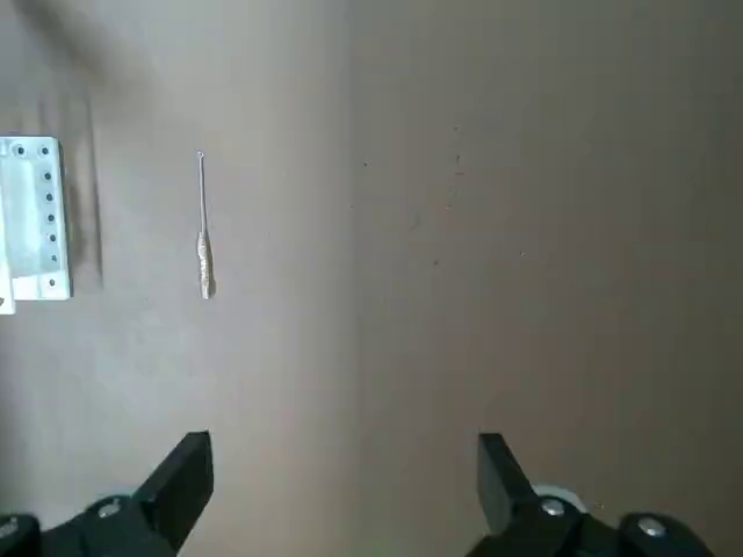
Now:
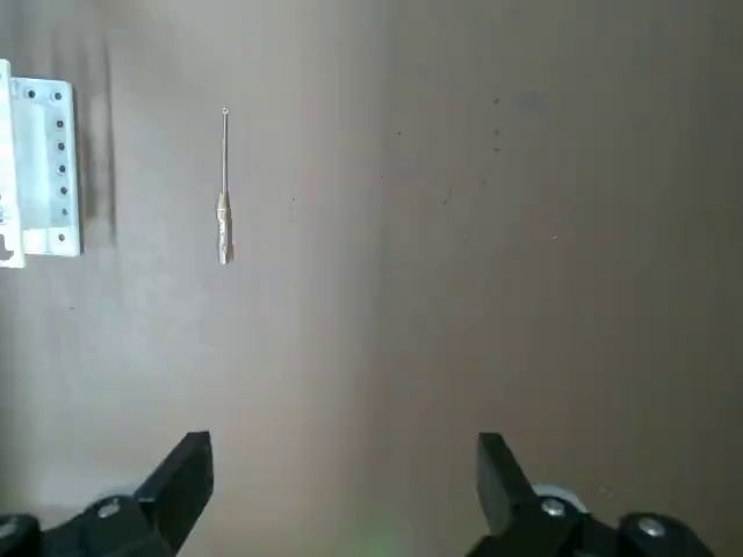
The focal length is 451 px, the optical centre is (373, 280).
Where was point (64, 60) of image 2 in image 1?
[50, 117]
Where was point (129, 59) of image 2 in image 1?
[110, 112]
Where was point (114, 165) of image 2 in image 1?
[99, 211]
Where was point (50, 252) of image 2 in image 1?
[41, 297]
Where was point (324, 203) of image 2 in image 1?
[299, 234]
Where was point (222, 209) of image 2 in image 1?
[202, 246]
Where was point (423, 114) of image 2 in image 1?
[386, 144]
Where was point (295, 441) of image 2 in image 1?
[286, 468]
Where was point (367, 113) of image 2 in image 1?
[334, 147]
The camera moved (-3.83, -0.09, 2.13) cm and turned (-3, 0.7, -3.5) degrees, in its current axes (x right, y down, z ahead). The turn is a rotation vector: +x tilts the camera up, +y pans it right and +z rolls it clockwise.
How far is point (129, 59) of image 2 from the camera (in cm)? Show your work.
Match in image 1: (110, 112)
Lens distortion: small
Corrected for the turn = (110, 112) rotated by (3, -0.7, 3.5) degrees = (108, 67)
Shift in x = 108 - 129 = -21 px
Pixels from centre = 108 - 373 = -265 px
Depth = (focal length · move right - pixels from centre · move ahead) / shift = (451 · (-3.83) - (-265) · 2.13) / (-21) = (-1727.33 - (-564.45)) / (-21) = -1162.88 / (-21) = 55.4 cm
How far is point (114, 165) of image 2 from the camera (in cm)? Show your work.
Match in image 1: (99, 211)
Lens distortion: small
Corrected for the turn = (99, 211) rotated by (3, -0.7, 3.5) degrees = (94, 169)
Shift in x = 94 - 114 = -20 px
Pixels from centre = 94 - 373 = -279 px
Depth = (focal length · move right - pixels from centre · move ahead) / shift = (451 · (-3.83) - (-279) · 2.13) / (-20) = (-1727.33 - (-594.27)) / (-20) = -1133.06 / (-20) = 56.7 cm
